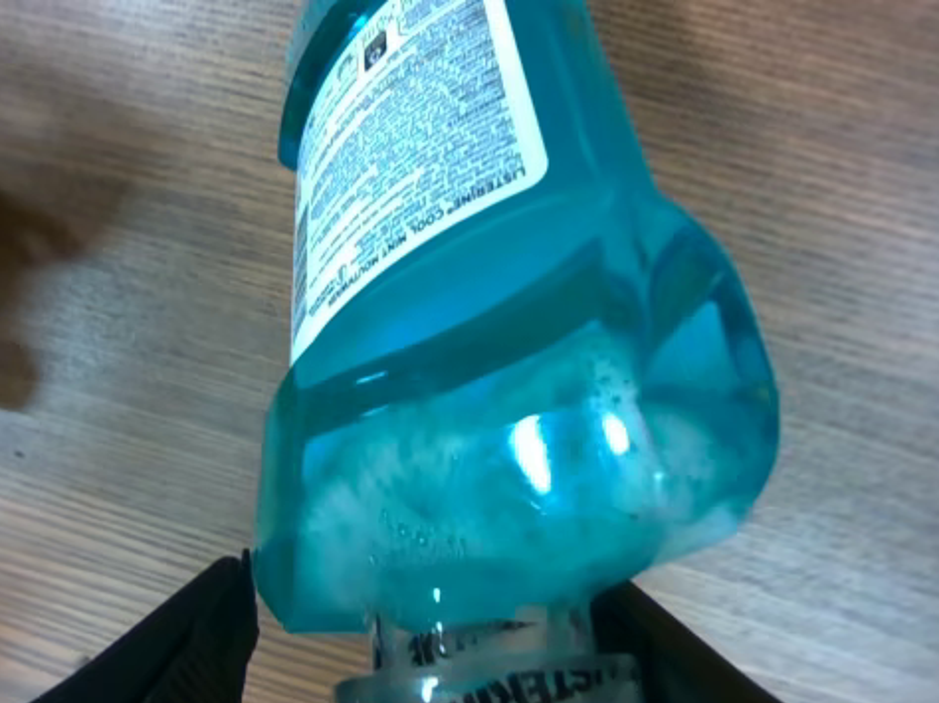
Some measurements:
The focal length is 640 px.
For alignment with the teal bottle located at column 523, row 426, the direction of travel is right.
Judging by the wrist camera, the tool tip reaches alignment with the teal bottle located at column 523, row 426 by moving up.
